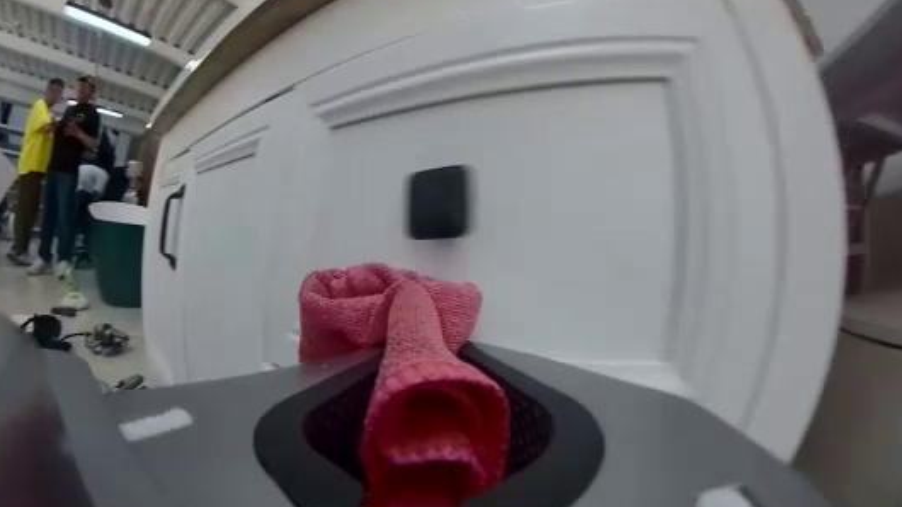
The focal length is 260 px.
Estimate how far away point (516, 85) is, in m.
0.118
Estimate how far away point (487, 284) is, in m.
0.118
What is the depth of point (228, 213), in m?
0.224
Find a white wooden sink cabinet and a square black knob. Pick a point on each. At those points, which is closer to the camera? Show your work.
White wooden sink cabinet: at (630, 215), depth ≈ 9.5 cm
Square black knob: at (438, 201), depth ≈ 11.7 cm
Depths: 9.5 < 11.7
Closer to the camera: white wooden sink cabinet
